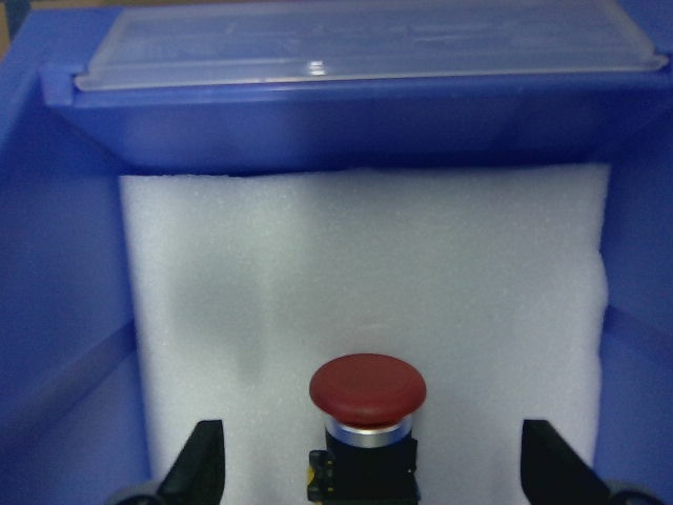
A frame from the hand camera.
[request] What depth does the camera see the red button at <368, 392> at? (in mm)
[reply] 154
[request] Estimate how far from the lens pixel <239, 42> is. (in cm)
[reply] 13.6
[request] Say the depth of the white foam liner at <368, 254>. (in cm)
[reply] 17.4
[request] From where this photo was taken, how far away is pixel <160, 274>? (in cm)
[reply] 17.3
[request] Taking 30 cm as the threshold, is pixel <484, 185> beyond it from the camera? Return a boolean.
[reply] false
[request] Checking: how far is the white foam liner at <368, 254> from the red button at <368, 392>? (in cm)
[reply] 4.8
